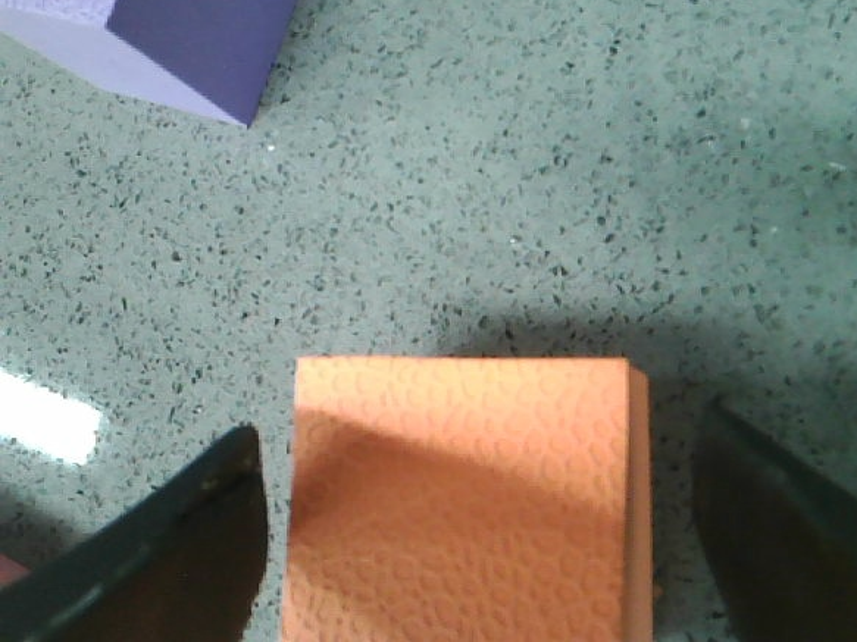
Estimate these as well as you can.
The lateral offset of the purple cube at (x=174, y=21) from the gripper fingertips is 7.5 centimeters left.
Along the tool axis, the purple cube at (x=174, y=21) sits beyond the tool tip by 9.2 centimeters.
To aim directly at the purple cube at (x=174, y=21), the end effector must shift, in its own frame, up.
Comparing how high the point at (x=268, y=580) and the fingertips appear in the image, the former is lower.
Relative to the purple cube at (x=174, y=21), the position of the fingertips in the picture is lower.
